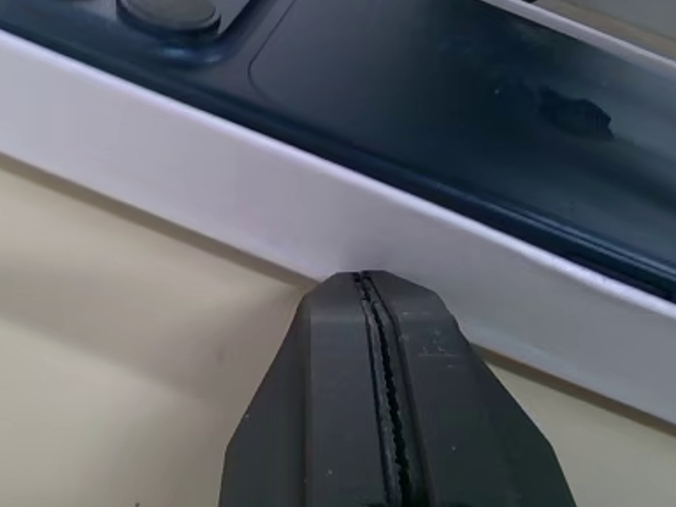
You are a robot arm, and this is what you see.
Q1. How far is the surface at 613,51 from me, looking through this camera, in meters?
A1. 0.154 meters from the camera.

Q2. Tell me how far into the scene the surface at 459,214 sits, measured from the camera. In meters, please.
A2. The surface at 459,214 sits about 0.095 meters away.

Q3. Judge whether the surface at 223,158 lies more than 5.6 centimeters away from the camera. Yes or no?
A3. Yes.

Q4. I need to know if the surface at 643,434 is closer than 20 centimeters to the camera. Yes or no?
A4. Yes.

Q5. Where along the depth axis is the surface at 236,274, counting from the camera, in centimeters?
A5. Maybe 10.5 centimeters.

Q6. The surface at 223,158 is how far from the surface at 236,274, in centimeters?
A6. approx 2.1 centimeters

